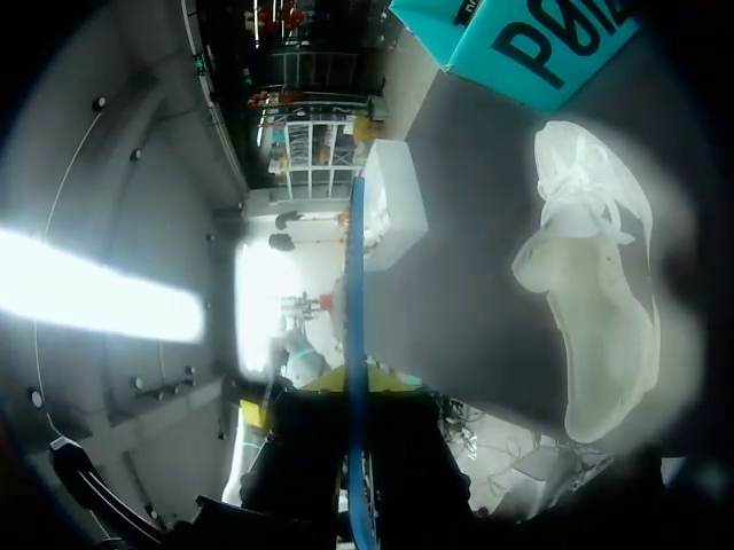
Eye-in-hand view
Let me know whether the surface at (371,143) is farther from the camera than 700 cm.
No.

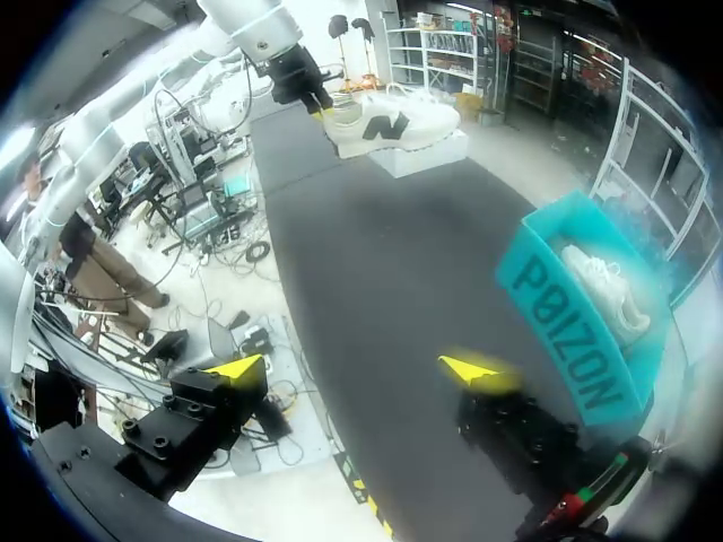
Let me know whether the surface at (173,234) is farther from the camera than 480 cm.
No.

